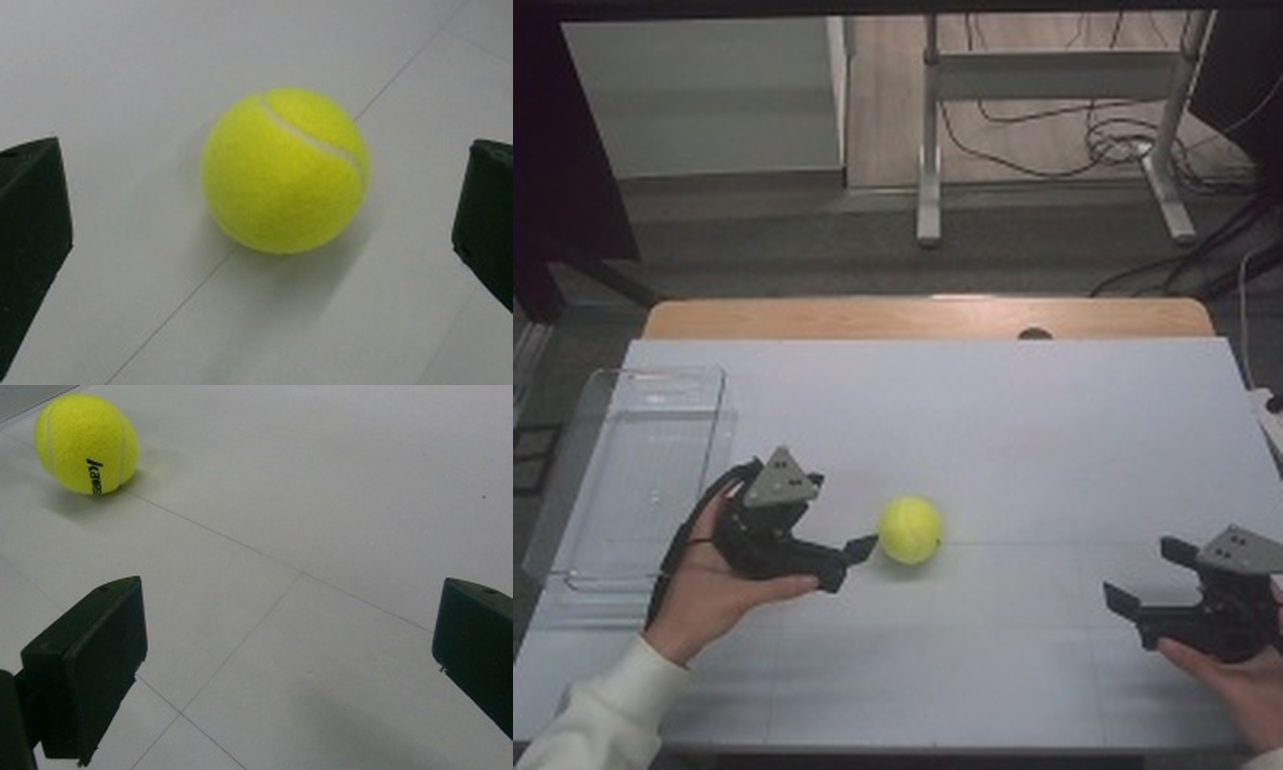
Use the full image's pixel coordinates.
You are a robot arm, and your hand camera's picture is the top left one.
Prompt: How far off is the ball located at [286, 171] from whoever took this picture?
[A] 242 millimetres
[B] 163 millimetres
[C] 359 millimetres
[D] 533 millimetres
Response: B

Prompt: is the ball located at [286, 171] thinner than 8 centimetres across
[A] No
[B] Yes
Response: B

